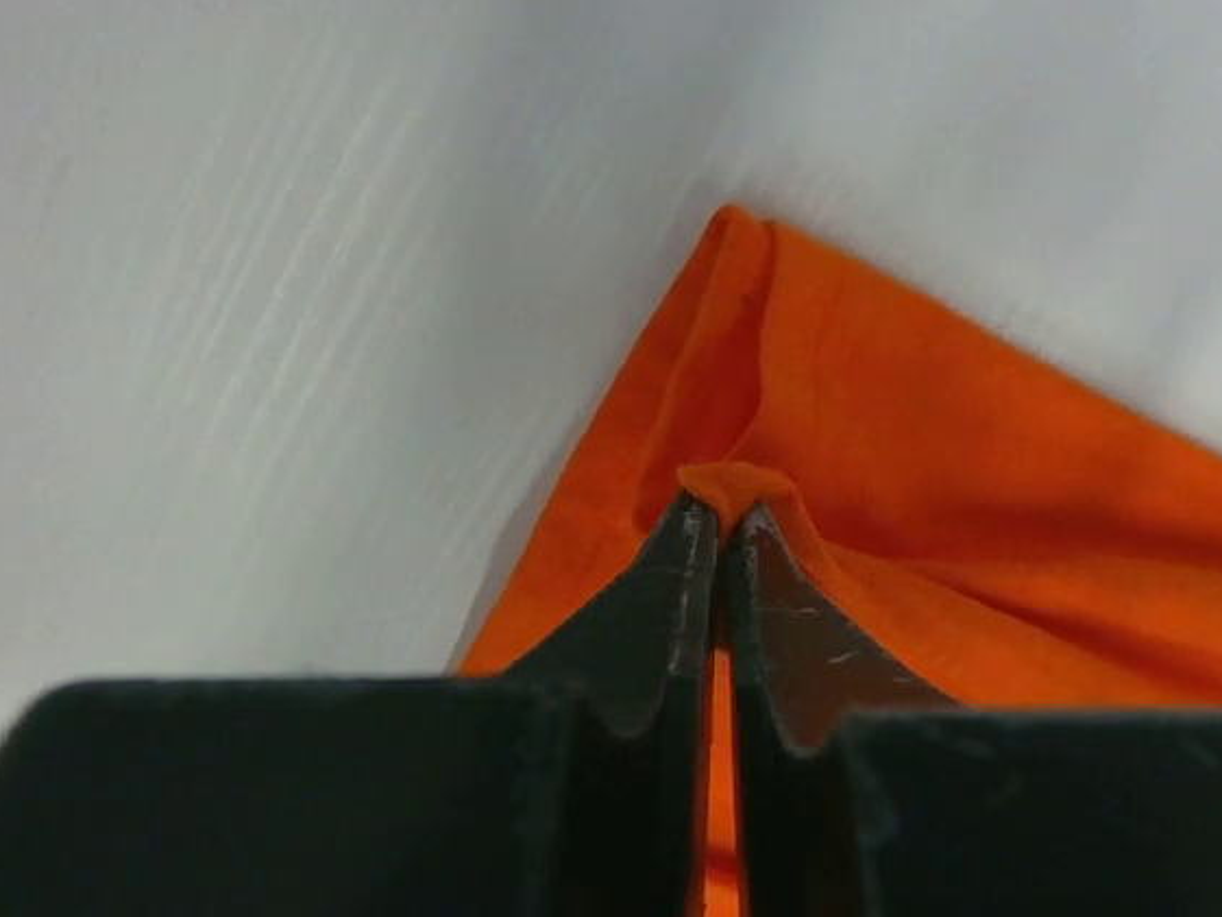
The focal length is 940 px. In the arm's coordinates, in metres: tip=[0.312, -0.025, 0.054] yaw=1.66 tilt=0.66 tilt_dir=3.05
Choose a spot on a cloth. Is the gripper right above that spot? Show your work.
Cloth: at (1077, 567)
Where the gripper would land: (693, 461)
Error right in the image ≈ 0.080 m
Error up in the image ≈ -0.025 m
Image right, in the arm's axes = (cos(yaw), sin(yaw)) = (cos(1.66), sin(1.66)) = (-0.089, 0.996)
Image up, in the arm's axes = (-sin(yaw), cos(yaw)) = (-0.996, -0.089)
Move = error right × image right + error up × image up = 0.080 × (-0.089, 0.996) + (-0.025) × (-0.996, -0.089) = (0.018, 0.082) m
New position = tip + move = (0.312, -0.025) + (0.018, 0.082) = (0.330, 0.057) m
Distance to move = √(0.018² + 0.082²) = 0.084 m
Lined up (within 0.02 m)? 0.084 ≥ 0.02, so no
